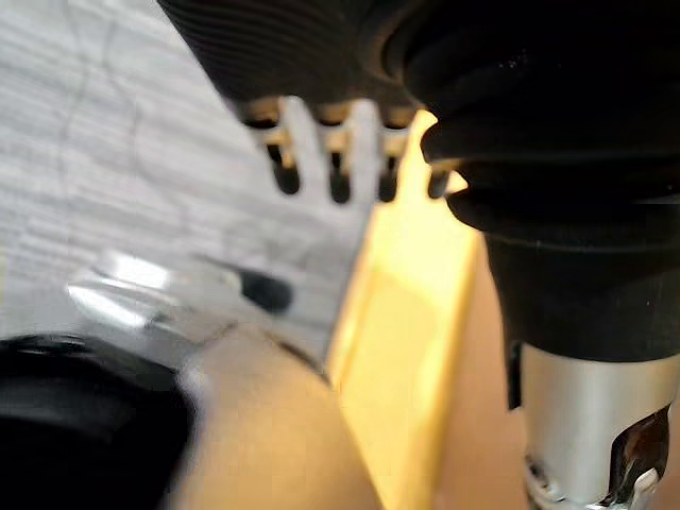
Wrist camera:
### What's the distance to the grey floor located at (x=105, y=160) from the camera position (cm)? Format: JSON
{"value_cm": 49.8}

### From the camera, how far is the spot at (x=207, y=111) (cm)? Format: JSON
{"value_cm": 54.8}

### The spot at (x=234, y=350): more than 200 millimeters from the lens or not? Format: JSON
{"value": false}

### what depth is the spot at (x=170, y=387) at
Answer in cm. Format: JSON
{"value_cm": 13.1}

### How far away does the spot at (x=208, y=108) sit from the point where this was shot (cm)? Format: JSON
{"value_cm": 54.9}

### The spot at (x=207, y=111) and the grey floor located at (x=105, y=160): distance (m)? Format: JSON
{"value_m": 0.176}

